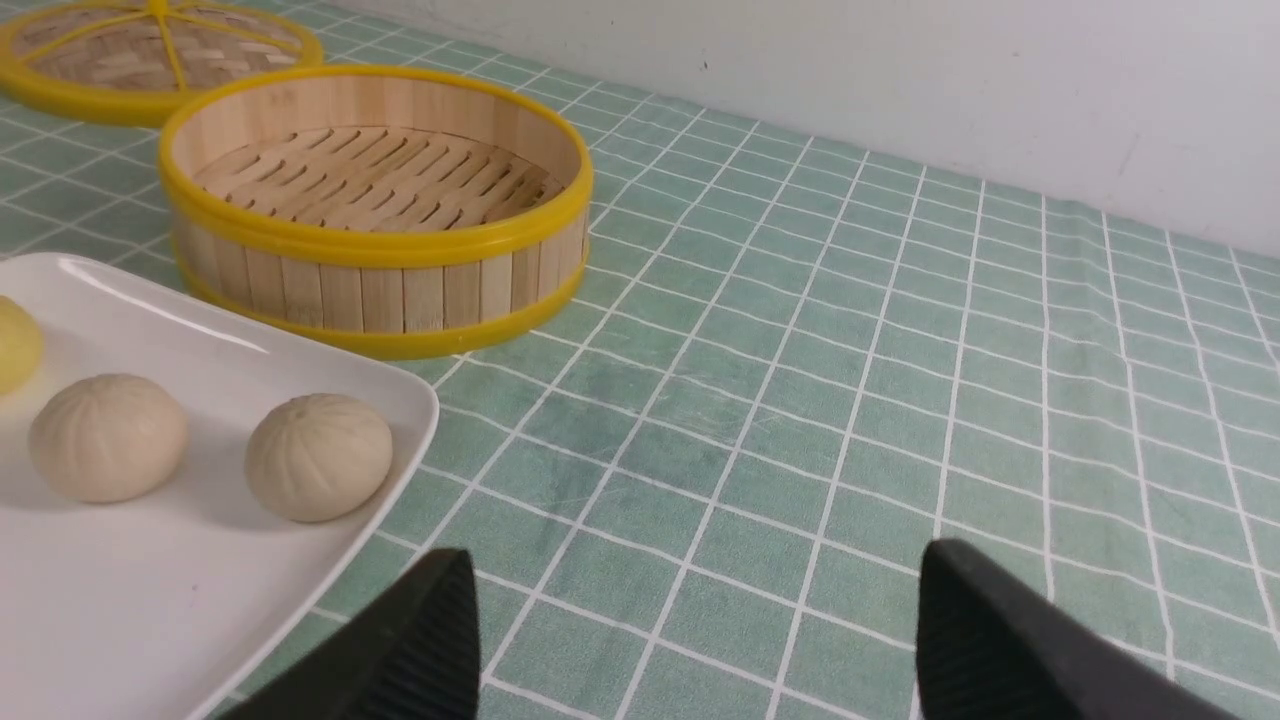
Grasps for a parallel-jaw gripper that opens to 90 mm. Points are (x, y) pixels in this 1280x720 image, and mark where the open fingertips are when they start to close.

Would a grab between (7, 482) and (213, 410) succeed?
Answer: Yes

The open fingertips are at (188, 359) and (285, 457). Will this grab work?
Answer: No

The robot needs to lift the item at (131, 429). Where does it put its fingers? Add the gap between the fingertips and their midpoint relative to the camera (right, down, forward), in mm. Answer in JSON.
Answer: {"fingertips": [[22, 489], [206, 419]], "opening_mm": 66, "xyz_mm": [-208, 30, 350]}

